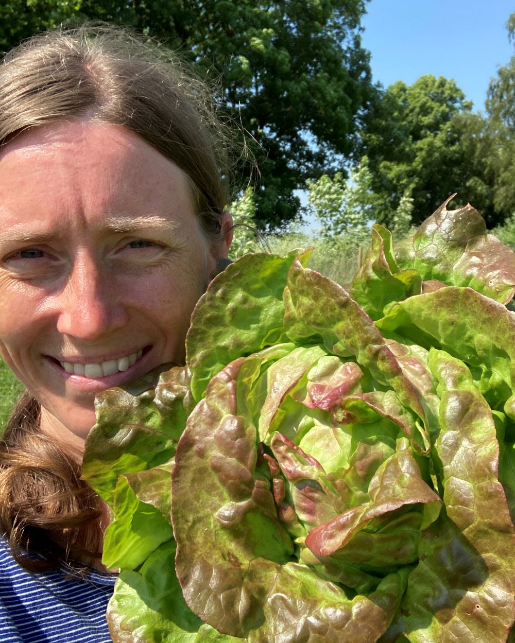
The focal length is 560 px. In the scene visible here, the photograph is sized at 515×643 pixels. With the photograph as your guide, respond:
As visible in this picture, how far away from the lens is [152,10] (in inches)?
704

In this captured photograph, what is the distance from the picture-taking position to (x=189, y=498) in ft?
3.53

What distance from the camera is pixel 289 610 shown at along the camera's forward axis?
1.03 metres

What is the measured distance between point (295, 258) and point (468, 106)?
44.5m

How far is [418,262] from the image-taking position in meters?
1.34

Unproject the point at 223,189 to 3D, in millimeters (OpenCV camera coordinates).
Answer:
(-126, -486, 2070)

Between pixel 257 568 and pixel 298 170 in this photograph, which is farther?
pixel 298 170

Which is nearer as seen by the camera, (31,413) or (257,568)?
(257,568)

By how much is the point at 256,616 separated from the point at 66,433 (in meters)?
1.01

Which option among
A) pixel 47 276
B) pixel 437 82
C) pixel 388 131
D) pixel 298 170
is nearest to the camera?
pixel 47 276

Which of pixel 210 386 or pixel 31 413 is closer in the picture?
pixel 210 386

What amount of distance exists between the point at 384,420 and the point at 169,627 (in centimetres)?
64

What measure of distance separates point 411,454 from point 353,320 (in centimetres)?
26

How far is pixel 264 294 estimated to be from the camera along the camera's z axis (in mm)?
1271

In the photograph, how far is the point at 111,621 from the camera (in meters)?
1.24

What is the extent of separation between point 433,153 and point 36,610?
129ft

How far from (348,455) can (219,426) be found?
258 millimetres

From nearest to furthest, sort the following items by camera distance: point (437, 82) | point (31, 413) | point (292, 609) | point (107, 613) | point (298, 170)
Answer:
point (292, 609) < point (107, 613) < point (31, 413) < point (298, 170) < point (437, 82)

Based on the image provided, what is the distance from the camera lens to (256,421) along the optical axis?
3.84 feet

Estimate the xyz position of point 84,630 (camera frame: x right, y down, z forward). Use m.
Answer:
(-0.47, 0.85, 1.54)

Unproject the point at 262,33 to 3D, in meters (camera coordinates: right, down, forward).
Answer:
(0.16, -9.71, 19.02)

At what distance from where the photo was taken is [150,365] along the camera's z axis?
1.57 metres

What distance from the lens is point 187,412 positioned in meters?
1.27
